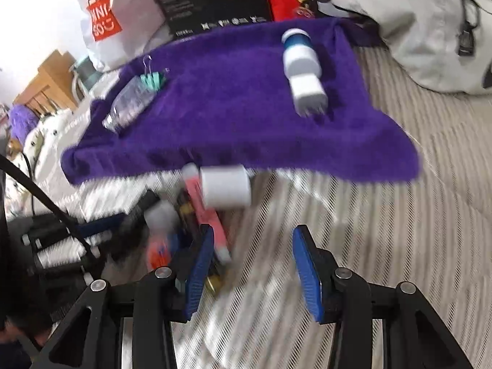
> If a person carried the purple towel at [223, 109] to the white roll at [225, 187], would they be moving it farther from the camera or closer to the camera?
closer
> Would a 74 mm gap between the fingers be too small for the white roll? Write 1 for yes and 0 for no.
0
> Tell me whether the white roll needs to go down or up in the image to reach the purple towel at [223, 109].
up
